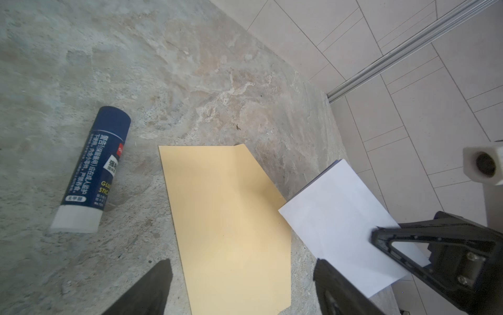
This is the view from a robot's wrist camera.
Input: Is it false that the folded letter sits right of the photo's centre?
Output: no
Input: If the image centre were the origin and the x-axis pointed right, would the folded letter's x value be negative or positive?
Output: positive
